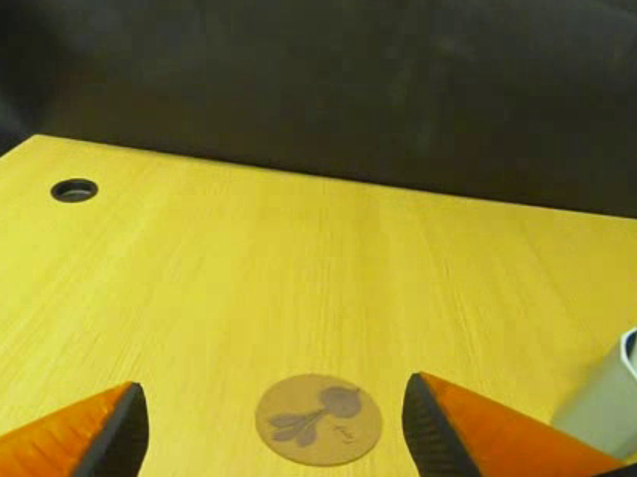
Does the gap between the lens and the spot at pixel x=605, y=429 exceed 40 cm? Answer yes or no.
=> No.
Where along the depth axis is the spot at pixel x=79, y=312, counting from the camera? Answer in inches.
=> 14.0 in.
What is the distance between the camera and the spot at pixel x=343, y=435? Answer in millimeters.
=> 305 mm.
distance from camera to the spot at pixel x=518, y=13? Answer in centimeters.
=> 48.4 cm.
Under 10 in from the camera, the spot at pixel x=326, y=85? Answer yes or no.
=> No.
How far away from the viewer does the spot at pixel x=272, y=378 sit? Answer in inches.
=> 13.5 in.
